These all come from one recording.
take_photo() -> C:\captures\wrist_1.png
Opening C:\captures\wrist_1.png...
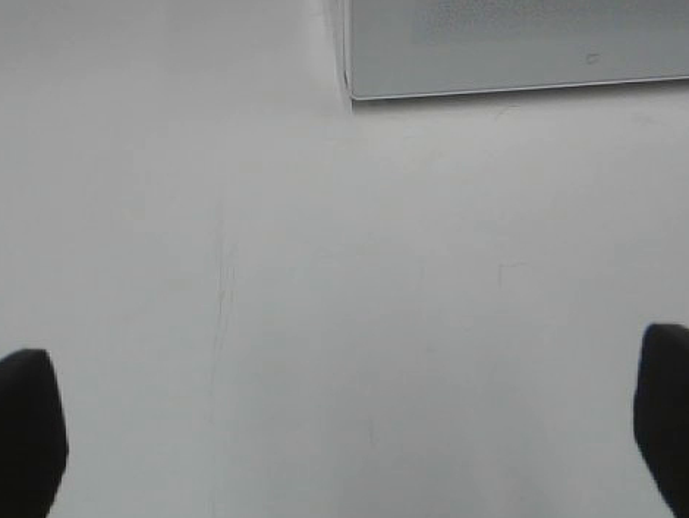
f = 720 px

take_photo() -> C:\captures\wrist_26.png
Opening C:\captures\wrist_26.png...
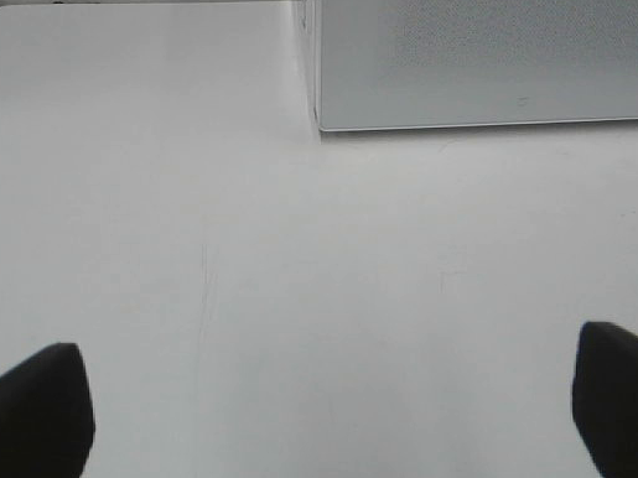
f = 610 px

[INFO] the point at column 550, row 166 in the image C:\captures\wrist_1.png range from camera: 19.0 inches
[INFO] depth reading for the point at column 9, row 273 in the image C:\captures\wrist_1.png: 17.6 inches
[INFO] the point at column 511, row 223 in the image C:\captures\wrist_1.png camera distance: 17.9 inches
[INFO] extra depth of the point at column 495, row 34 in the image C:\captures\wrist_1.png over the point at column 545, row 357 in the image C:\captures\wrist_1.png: 3.0 inches
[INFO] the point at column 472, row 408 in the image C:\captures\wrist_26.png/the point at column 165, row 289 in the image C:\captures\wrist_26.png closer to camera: the point at column 472, row 408 in the image C:\captures\wrist_26.png
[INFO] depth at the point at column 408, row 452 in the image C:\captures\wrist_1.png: 14.6 inches
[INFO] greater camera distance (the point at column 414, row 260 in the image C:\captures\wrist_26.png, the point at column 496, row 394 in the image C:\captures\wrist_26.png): the point at column 414, row 260 in the image C:\captures\wrist_26.png
